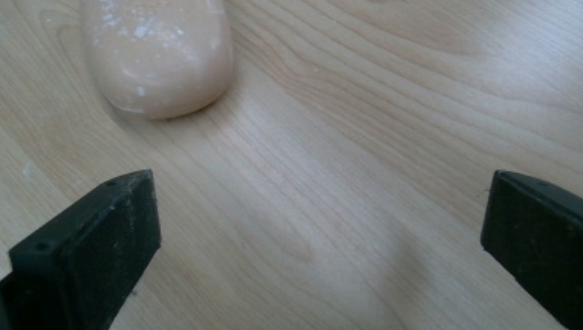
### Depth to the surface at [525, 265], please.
Approximately 76 mm.

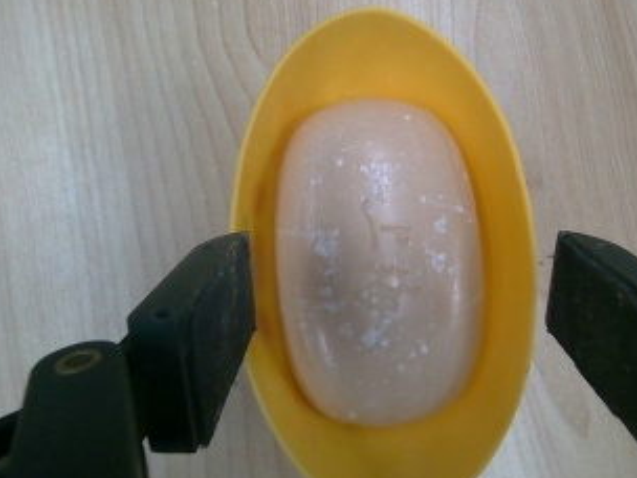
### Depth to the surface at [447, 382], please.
Approximately 103 mm.

